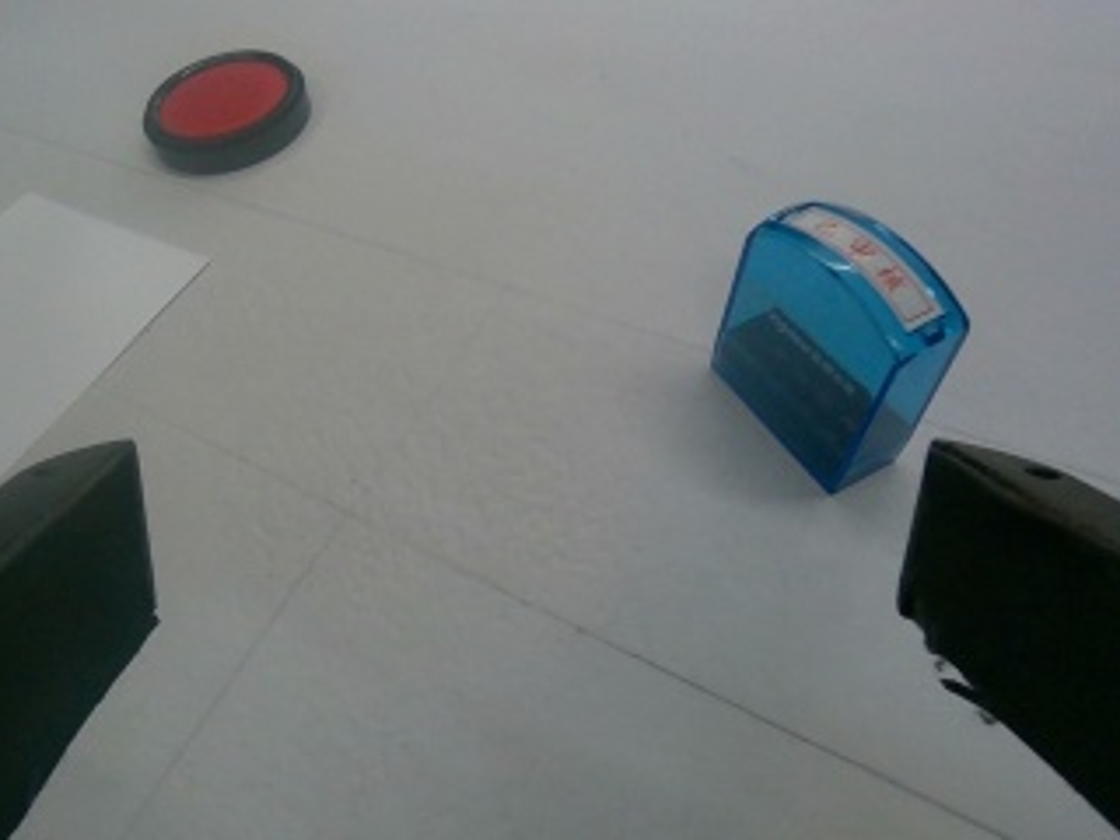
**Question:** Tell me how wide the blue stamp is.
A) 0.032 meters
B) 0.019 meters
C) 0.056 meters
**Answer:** C

